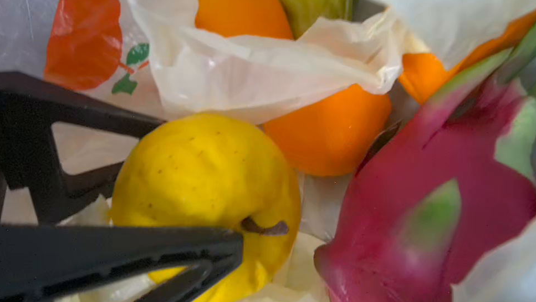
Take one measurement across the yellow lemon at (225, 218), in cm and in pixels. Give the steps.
True size ≈ 7.2 cm
Opposite edges: (149, 133), (275, 273)
Size in pixels = √((275 − 149)² + (273 − 133)²) = 188 px
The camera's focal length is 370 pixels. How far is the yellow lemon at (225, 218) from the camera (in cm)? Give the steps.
Depth = focal length × true size / size in pixels = 370 × 7.2 / 188 = 14.2 cm
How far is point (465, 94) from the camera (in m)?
0.160
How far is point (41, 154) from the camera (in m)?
0.157
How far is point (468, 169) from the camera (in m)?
0.136
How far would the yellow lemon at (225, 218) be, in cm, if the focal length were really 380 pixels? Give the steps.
Depth = focal length × true size / size in pixels = 380 × 7.2 / 188 = 14.6 cm
